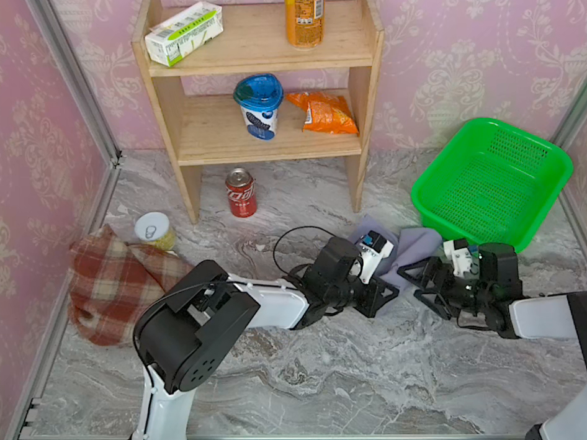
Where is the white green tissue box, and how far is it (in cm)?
(170, 41), 73.1 cm
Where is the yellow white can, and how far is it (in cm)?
(150, 227), 101.1 cm
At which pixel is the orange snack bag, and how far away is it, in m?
(328, 112), 0.924 m
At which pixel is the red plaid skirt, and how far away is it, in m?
(111, 278), 0.912 m
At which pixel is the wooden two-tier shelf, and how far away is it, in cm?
(248, 95), 89.1 cm
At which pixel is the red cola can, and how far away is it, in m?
(239, 180), 1.024 m
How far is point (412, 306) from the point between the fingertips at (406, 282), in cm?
5.6
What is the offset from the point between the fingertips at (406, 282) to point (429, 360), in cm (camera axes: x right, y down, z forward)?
3.1, 13.8, -5.9
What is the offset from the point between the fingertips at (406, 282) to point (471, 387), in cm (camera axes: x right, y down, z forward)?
10.3, 17.9, -8.8
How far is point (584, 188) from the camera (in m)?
1.154
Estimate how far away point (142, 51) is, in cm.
73.1
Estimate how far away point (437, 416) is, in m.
0.818
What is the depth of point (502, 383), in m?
0.856
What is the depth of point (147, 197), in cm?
113.9
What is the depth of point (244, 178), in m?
1.026
